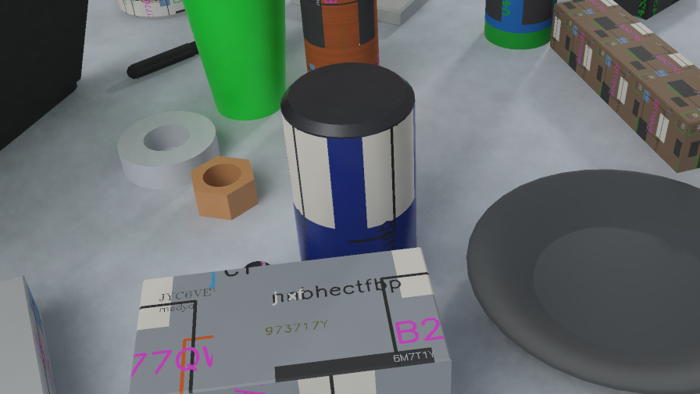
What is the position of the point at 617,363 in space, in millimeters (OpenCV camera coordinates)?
(131, 81, 396)

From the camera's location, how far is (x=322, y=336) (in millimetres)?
334

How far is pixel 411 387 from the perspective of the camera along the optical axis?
0.33 metres

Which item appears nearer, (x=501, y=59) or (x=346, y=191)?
(x=346, y=191)

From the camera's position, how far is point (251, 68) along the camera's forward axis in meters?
0.57

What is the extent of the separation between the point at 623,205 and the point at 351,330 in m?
0.23

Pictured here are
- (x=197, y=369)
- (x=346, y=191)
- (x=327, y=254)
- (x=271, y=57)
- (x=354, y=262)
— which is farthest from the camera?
(x=271, y=57)

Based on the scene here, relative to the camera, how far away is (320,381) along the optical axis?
321mm

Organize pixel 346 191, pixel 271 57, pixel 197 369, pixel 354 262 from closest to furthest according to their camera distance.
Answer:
pixel 197 369
pixel 354 262
pixel 346 191
pixel 271 57

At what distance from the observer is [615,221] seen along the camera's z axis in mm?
485

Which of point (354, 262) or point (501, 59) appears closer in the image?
point (354, 262)

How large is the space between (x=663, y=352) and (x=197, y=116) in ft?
1.13

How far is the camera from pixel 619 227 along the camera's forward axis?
483mm

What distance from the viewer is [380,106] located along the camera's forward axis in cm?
38.3

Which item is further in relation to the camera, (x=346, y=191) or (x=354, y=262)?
(x=346, y=191)

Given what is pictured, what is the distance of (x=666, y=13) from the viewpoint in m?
0.70

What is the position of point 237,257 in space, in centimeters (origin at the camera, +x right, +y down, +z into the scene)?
(-6.8, 3.6, 48.8)

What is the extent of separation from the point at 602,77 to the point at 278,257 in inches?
11.00

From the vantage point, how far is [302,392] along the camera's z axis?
1.061 feet

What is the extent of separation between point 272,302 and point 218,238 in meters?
0.16

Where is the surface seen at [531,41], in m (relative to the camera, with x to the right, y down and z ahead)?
(0.148, -0.126, 0.661)

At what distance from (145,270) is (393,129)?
192 millimetres

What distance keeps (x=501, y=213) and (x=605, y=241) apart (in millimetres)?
62
